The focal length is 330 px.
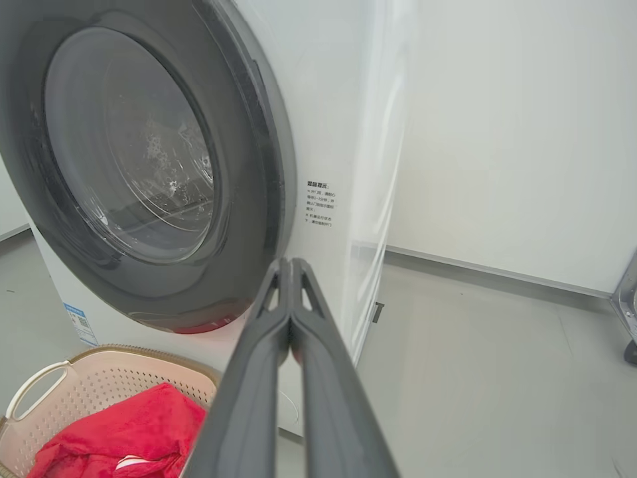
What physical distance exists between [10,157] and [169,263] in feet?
0.905

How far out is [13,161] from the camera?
41.4 centimetres

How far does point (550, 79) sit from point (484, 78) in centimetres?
11.7

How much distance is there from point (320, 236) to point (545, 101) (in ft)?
2.131

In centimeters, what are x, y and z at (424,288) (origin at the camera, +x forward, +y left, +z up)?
(98.5, -30.4, -14.5)

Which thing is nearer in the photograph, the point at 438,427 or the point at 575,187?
the point at 438,427

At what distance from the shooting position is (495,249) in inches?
35.64

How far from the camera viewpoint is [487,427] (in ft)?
1.931

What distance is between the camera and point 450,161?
843 millimetres

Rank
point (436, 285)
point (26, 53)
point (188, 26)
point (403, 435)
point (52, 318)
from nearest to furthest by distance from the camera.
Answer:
point (188, 26)
point (26, 53)
point (403, 435)
point (52, 318)
point (436, 285)

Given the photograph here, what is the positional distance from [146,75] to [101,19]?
0.213 ft

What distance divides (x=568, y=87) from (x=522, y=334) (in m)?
0.536

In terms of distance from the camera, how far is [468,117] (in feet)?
2.586

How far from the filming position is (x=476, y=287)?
100.2 cm

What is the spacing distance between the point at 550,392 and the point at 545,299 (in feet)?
1.173

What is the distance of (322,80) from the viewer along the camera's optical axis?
11.25 inches

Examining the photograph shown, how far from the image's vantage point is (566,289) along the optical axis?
90.4 centimetres

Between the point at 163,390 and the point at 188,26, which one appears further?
the point at 163,390

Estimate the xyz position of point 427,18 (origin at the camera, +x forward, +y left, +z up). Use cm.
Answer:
(72.8, -22.2, 45.4)

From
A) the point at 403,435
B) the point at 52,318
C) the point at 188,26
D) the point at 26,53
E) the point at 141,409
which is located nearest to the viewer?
the point at 188,26

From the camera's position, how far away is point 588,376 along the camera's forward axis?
27.97 inches

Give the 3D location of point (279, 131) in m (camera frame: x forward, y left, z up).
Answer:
(0.296, 0.036, 0.096)
